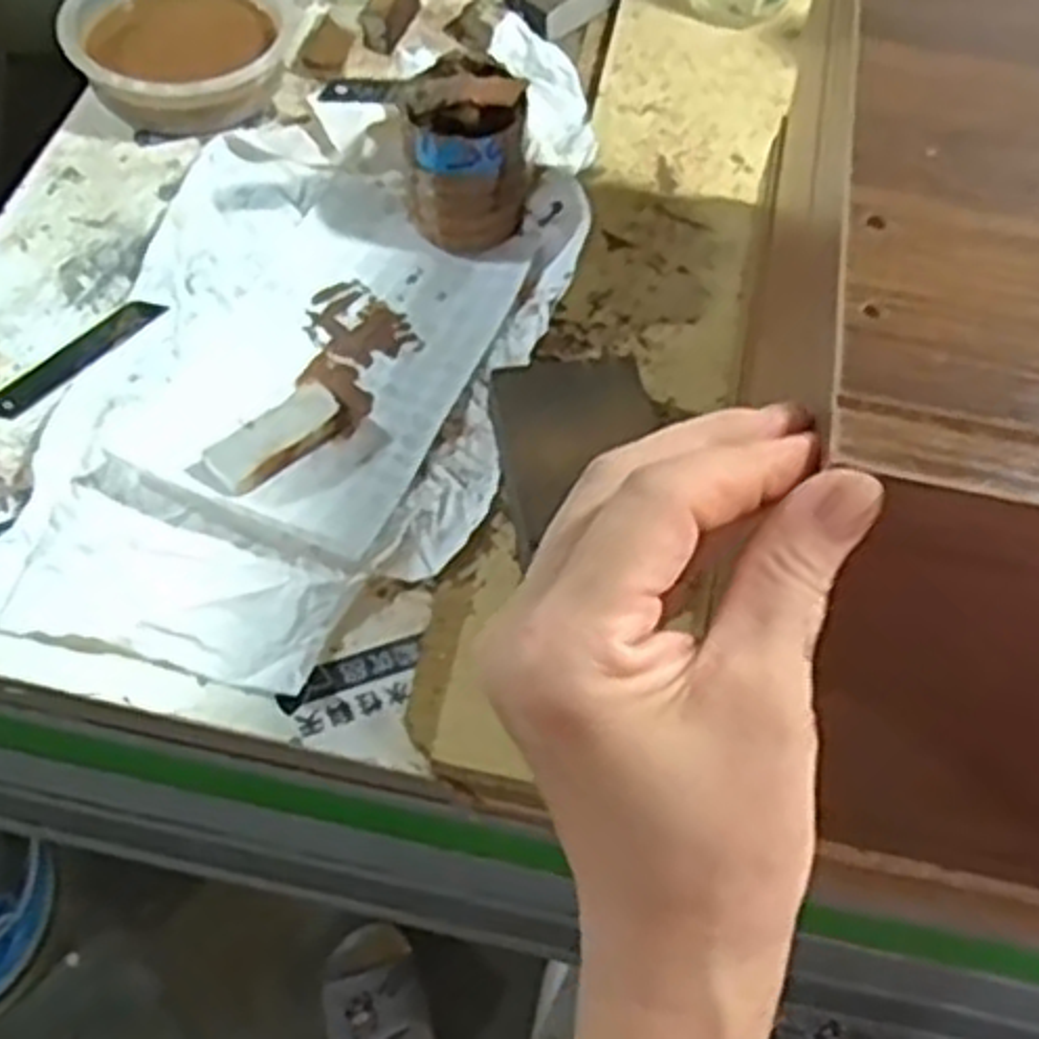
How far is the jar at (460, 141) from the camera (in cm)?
63.0
